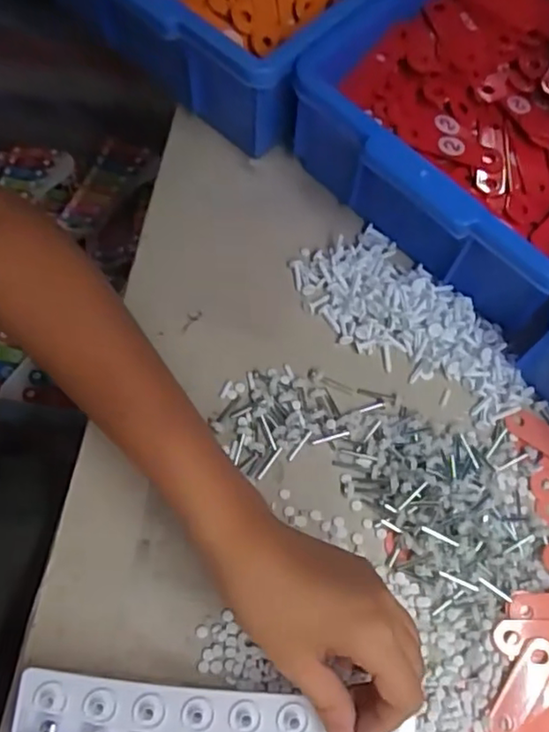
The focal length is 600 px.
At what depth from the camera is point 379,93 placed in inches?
18.54

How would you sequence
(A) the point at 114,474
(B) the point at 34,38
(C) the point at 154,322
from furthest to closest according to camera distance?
(B) the point at 34,38
(C) the point at 154,322
(A) the point at 114,474

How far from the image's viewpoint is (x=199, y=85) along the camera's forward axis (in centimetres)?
48.6

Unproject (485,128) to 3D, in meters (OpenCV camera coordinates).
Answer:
(0.161, -0.176, 0.471)

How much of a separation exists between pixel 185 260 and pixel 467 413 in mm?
244

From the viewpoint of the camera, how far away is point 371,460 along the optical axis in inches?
16.52

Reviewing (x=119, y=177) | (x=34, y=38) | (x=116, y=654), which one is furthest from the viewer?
(x=119, y=177)

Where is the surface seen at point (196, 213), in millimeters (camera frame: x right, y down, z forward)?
(-60, -115, 489)

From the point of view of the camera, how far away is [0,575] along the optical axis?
1.415 feet

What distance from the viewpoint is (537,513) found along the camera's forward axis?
0.412 meters

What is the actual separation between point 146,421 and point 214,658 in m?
0.159

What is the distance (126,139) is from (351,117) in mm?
733

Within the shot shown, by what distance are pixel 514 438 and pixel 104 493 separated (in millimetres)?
295

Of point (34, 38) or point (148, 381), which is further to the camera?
point (34, 38)

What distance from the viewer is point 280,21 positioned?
491mm

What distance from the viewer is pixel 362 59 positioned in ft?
1.536

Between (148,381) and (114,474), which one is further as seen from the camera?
(114,474)

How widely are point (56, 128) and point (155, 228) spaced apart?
0.689 m

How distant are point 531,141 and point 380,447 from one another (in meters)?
0.253

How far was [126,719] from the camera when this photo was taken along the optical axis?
0.319 meters

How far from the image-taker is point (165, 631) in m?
0.371

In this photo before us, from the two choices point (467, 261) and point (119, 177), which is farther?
point (119, 177)

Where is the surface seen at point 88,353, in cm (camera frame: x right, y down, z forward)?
(-10.6, -0.4, 35.1)
